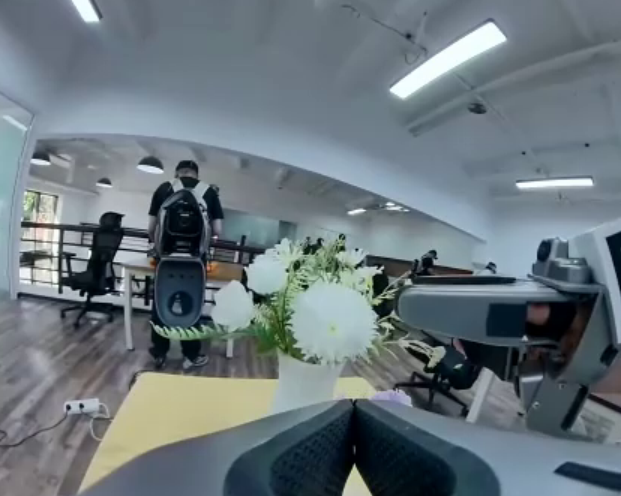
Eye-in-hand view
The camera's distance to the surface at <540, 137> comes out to 8 feet.
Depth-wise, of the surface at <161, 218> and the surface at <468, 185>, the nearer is the surface at <161, 218>.
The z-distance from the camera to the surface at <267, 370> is 6 feet.
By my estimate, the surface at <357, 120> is 12 feet from the camera.
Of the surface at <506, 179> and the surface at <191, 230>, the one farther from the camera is the surface at <506, 179>.
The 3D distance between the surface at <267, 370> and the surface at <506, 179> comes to 19 feet.
